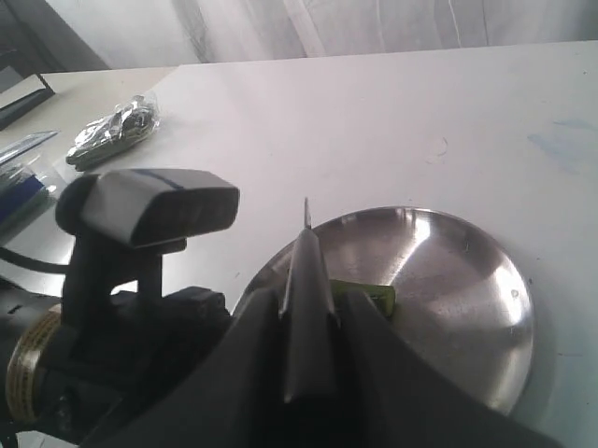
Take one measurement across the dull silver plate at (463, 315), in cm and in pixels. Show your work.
Physical size: about 20.5 cm
Edge pixels: (359, 211), (530, 362)
Apparent size = sqrt((530 - 359)^2 + (362 - 211)^2) = 228 px
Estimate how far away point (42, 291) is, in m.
0.624
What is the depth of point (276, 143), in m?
0.702
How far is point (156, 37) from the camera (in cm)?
140.0
